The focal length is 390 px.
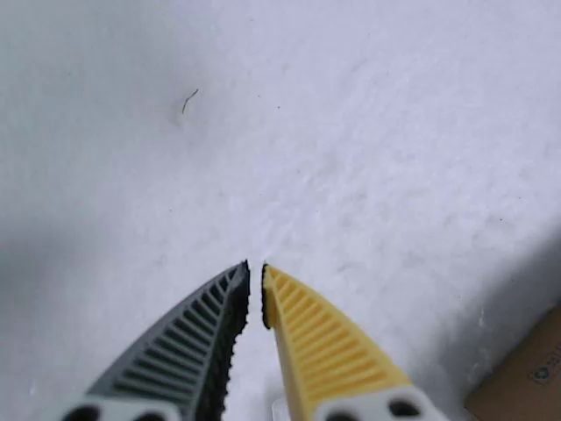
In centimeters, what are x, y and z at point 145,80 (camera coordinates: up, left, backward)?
(6.7, 7.2, -20.6)

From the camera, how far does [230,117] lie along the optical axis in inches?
8.22

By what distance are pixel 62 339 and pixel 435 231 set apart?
20.0 centimetres

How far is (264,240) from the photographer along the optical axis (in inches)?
8.20

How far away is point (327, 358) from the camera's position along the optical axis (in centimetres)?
9.2

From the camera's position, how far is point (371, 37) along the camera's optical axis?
21.7 cm

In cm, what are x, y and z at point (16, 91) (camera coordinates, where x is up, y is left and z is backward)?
(5.9, 13.6, -20.0)

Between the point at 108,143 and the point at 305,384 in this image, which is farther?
the point at 108,143

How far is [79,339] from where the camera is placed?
198 millimetres

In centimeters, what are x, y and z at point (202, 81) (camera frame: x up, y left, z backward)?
(6.7, 4.4, -20.8)

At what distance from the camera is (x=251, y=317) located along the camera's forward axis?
8.10 inches

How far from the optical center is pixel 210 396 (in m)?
0.085

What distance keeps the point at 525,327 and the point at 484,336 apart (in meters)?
0.024

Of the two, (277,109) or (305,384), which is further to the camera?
(277,109)

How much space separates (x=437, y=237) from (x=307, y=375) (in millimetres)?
152

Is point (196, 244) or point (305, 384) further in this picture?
point (196, 244)

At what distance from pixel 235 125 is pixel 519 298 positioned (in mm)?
182

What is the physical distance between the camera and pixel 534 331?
0.713 feet

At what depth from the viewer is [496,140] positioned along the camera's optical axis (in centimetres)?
22.2

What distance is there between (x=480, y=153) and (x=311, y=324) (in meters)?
0.166

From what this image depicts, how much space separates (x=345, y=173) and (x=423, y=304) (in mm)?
83
